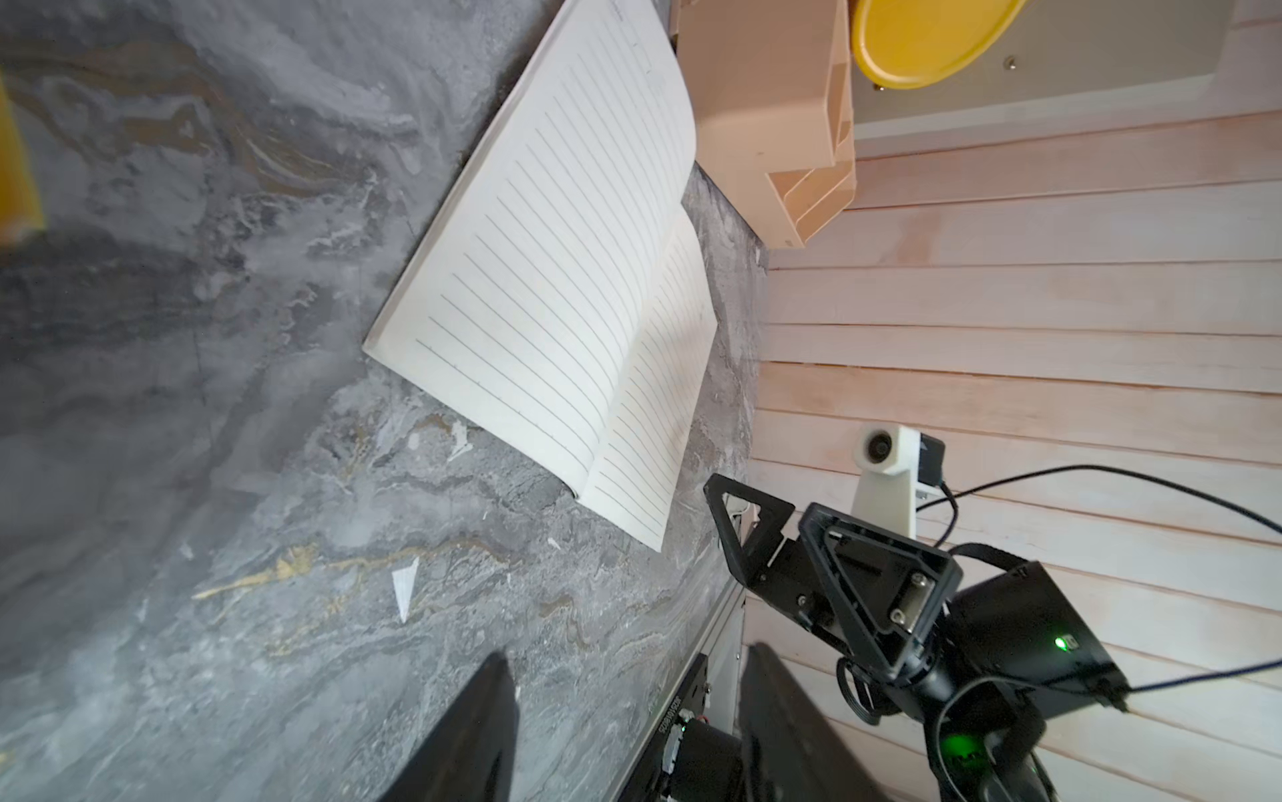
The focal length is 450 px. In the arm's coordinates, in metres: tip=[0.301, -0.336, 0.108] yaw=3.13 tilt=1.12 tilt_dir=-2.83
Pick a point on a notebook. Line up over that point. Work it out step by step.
Notebook: pixel (549, 321)
Going straight down, the gripper lands at: (362, 565)
Error right in the picture ≈ 0.077 m
Error up in the picture ≈ 0.068 m
Picture right, in the arm's axes = (cos(yaw), sin(yaw)) = (cos(3.13), sin(3.13)) = (-1.000, 0.012)
Picture up, in the arm's axes = (-sin(yaw), cos(yaw)) = (-0.012, -1.000)
Move = error right × picture right + error up × picture up = 0.077 × (-1.000, 0.012) + 0.068 × (-0.012, -1.000) = (-0.078, -0.067) m
New position = tip + move = (0.301, -0.336) + (-0.078, -0.067) = (0.223, -0.403) m
Length of the move = √((-0.078)² + (-0.067)²) = 0.103 m
Lined up to begin with (within 0.02 m)? 0.103 ≥ 0.02, so no
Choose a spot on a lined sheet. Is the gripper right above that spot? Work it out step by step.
Lined sheet: pixel (629, 488)
Going straight down, the gripper lands at: (362, 565)
Error right in the picture ≈ 0.173 m
Error up in the picture ≈ -0.032 m (measured parallel to the ground, though from here the point appears above the landing spot)
Picture right, in the arm's axes = (cos(yaw), sin(yaw)) = (cos(3.13), sin(3.13)) = (-1.000, 0.012)
Picture up, in the arm's axes = (-sin(yaw), cos(yaw)) = (-0.012, -1.000)
Move = error right × picture right + error up × picture up = 0.173 × (-1.000, 0.012) + (-0.032) × (-0.012, -1.000) = (-0.173, 0.034) m
New position = tip + move = (0.301, -0.336) + (-0.173, 0.034) = (0.128, -0.302) m
Length of the move = √((-0.173)² + 0.034²) = 0.176 m
Lined up (within 0.02 m)? 0.176 ≥ 0.02, so no
